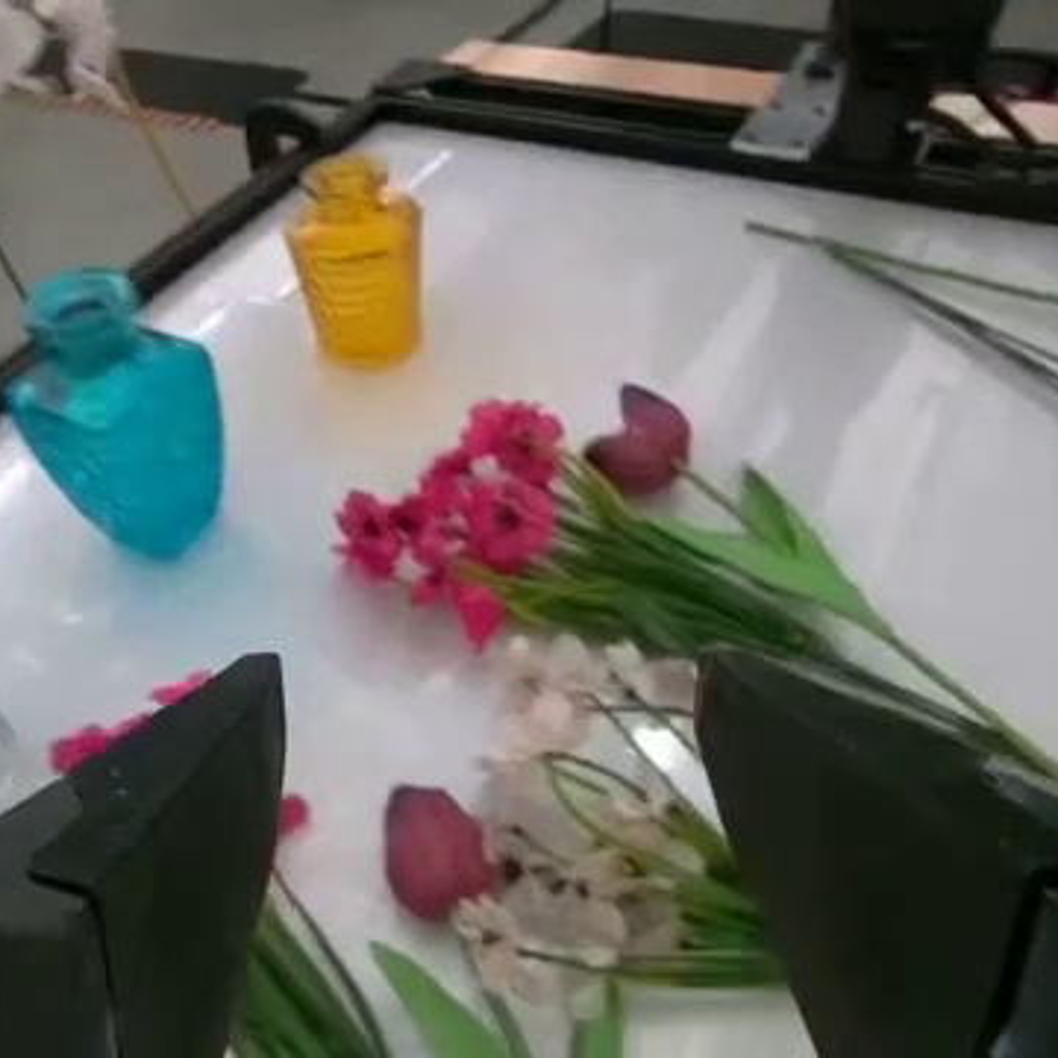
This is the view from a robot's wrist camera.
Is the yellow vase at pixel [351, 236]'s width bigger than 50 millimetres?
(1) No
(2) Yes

2

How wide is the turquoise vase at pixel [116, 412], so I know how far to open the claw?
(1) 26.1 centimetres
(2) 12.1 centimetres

2

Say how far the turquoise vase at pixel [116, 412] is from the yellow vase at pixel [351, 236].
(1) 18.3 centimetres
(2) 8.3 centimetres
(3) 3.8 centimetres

1

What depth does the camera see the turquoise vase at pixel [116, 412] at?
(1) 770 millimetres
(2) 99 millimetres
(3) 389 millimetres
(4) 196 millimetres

3

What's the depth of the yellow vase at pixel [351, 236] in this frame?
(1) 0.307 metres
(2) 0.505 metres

2

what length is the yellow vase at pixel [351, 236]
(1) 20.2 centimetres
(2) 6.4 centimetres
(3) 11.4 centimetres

3

